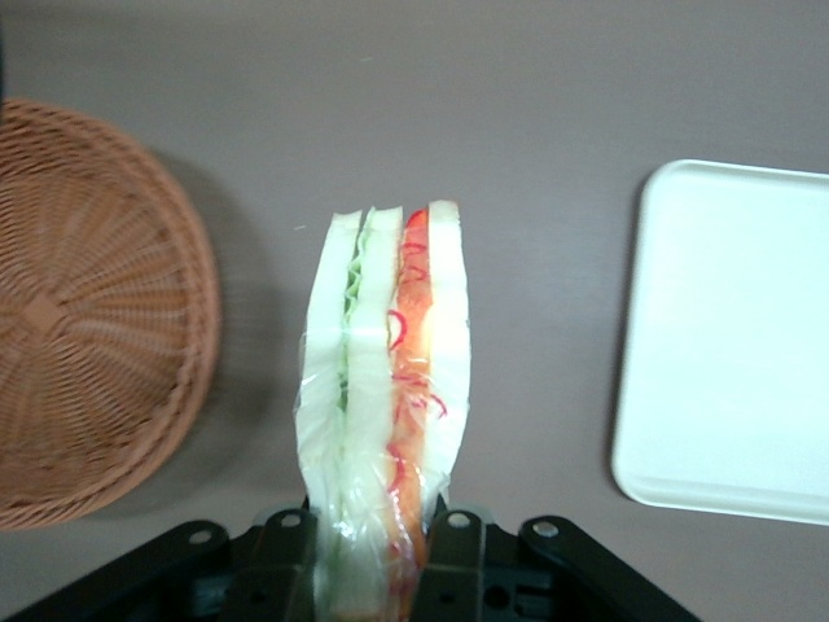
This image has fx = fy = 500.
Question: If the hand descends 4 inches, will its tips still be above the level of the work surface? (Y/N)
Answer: Y.

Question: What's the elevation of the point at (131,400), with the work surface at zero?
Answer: 0.6 inches.

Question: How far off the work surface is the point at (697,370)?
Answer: 0.0 inches.

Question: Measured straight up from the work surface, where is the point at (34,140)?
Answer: 1.5 inches.

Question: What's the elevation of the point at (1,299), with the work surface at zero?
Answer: 0.7 inches.

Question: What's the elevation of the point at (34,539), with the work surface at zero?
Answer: 0.0 inches.

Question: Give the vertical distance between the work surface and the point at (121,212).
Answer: 0.6 inches.

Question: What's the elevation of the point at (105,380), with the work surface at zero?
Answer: 0.6 inches.

